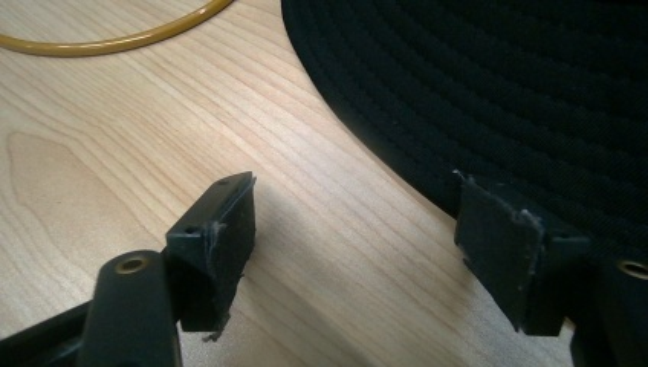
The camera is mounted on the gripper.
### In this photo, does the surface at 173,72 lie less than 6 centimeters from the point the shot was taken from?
No

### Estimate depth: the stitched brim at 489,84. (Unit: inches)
4.6 inches

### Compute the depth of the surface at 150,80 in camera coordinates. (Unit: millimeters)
147 millimeters

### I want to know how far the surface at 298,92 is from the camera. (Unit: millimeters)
143 millimeters

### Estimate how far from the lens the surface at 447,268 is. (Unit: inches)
4.2 inches

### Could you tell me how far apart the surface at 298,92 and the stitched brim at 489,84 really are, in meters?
0.074 meters

